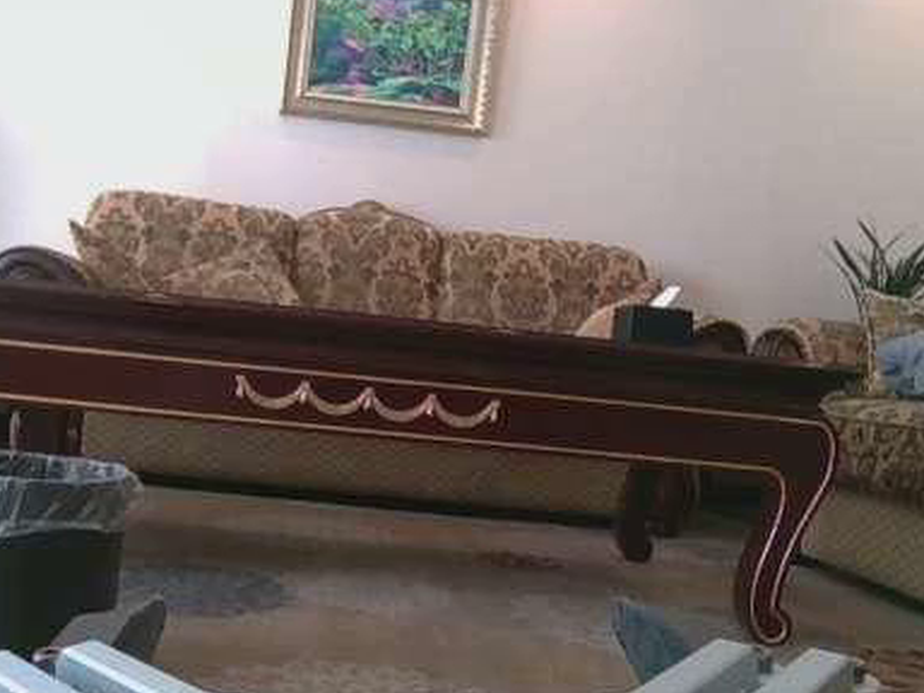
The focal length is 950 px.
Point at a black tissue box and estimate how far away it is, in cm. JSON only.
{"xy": [674, 323], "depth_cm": 176.9}
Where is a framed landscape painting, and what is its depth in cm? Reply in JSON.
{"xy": [395, 34], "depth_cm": 361.7}
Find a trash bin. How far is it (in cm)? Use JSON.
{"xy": [32, 525], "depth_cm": 105.4}
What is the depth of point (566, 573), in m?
2.102
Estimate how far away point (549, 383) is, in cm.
162.1
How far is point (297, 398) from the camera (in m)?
1.612
